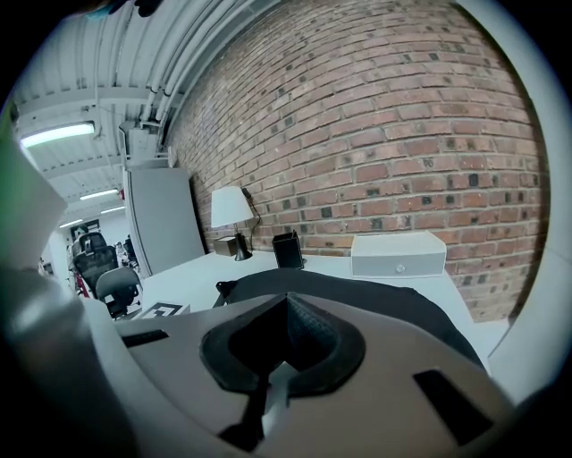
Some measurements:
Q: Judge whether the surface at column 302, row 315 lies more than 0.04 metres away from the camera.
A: yep
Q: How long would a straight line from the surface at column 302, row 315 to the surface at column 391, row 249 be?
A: 0.338 metres
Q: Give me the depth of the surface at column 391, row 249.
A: 0.299 metres
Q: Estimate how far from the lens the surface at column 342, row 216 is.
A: 0.485 metres
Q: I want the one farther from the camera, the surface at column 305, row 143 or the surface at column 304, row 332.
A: the surface at column 305, row 143
